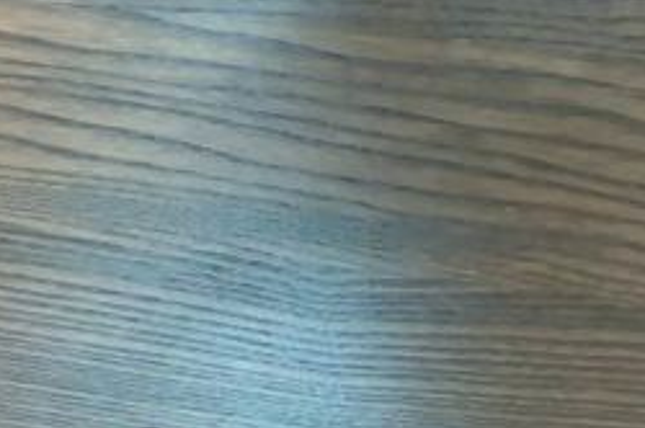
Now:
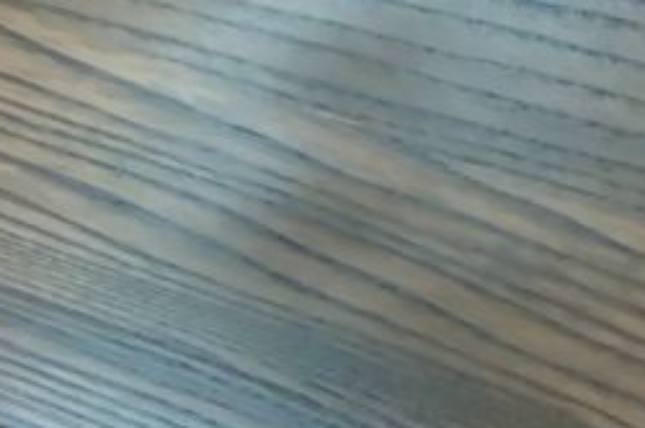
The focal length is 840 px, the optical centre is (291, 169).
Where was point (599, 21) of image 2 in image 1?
out of view
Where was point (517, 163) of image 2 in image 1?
[221, 2]
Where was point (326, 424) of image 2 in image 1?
[132, 261]
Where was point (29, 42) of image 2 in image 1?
out of view
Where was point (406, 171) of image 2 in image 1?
[128, 32]
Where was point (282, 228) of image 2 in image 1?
[41, 107]
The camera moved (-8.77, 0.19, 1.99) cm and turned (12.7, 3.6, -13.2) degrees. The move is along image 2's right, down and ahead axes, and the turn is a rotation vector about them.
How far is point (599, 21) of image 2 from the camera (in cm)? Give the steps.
In image 1: out of view, so can't triangulate
Depth by eye ≈ 21.2 cm
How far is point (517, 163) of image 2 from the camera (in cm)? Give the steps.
In image 1: (221, 2)
Lens distortion: small
Corrected for the turn = (221, 2) rotated by (-12.7, -3.6, 13.2) degrees = (188, 171)
Disparity in x = 188 - 517 = -329 px
Pixels from centre = 188 - 291 = -103 px
Depth = (focal length · move right - pixels from centre · move ahead) / disparity = (840 · (-8.77) - (-103) · 1.99) / (-329) = (-7366.8 - (-204.97)) / (-329) = -7161.83 / (-329) = 21.8 cm
